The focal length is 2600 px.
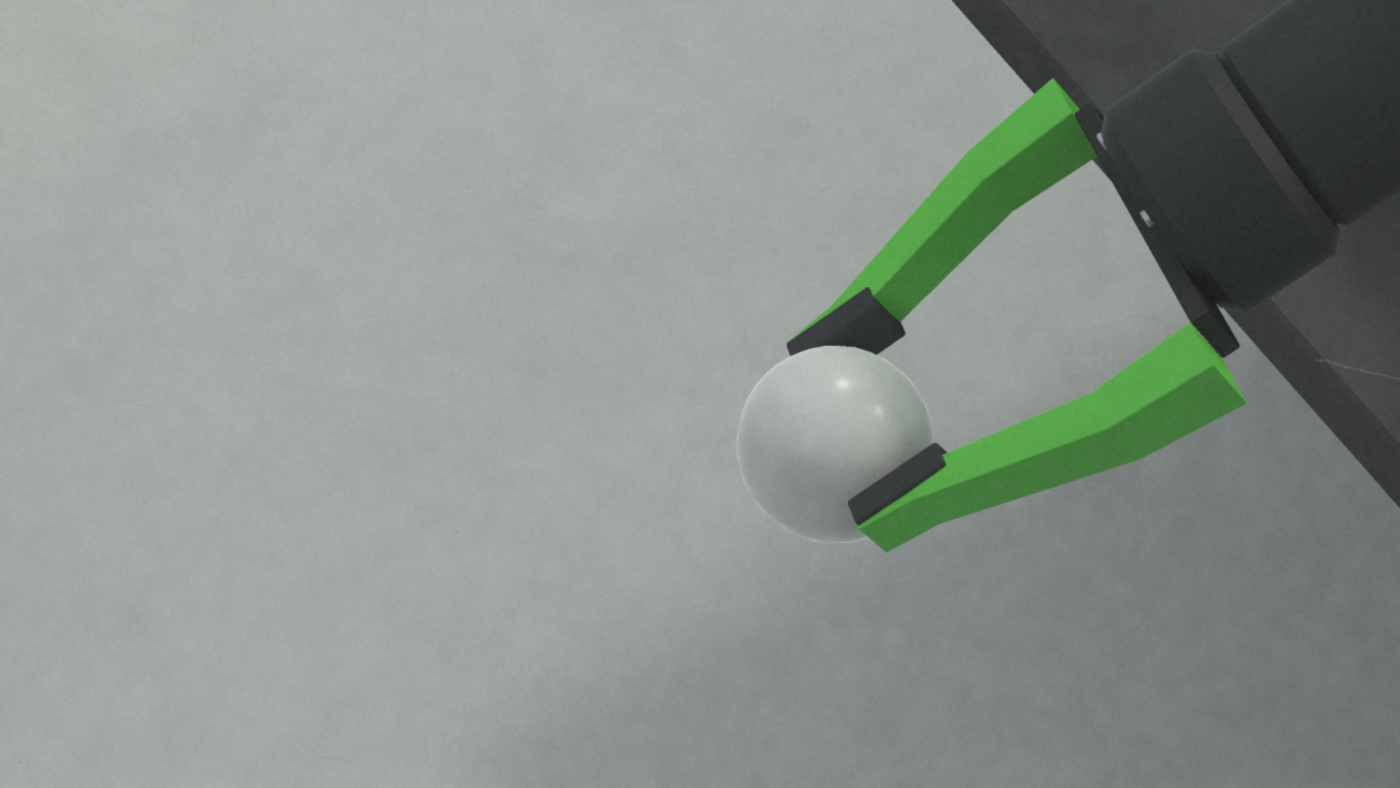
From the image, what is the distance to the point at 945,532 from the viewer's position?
5.340ft

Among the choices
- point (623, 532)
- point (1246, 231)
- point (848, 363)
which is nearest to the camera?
point (1246, 231)

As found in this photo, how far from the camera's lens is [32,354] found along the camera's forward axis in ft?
5.63

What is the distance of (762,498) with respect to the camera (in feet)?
2.42

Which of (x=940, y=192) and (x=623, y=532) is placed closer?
(x=940, y=192)

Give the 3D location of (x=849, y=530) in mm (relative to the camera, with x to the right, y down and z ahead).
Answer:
(42, 38, 733)

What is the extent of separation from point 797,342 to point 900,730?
2.705ft

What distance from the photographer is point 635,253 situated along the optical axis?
5.738 feet

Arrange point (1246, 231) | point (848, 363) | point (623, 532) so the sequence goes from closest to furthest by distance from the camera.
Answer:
point (1246, 231) → point (848, 363) → point (623, 532)

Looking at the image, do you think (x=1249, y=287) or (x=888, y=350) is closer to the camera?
(x=1249, y=287)

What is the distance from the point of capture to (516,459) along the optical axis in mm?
1664

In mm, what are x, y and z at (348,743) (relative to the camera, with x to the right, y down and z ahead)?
(-211, 210, 1560)

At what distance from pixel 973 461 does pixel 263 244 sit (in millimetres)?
1127

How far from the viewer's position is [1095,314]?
5.621ft

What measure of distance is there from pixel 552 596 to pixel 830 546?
0.577ft

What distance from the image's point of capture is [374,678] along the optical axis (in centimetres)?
158.3

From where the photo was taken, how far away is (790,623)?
5.236 ft

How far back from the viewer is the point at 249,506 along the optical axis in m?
1.65

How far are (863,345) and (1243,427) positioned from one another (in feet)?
3.12

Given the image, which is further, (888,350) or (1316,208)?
(888,350)

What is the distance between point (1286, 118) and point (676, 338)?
3.439ft

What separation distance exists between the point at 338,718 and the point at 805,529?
0.88 m

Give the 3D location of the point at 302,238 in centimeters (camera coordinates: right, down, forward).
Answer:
(-26.9, -10.5, 176.3)
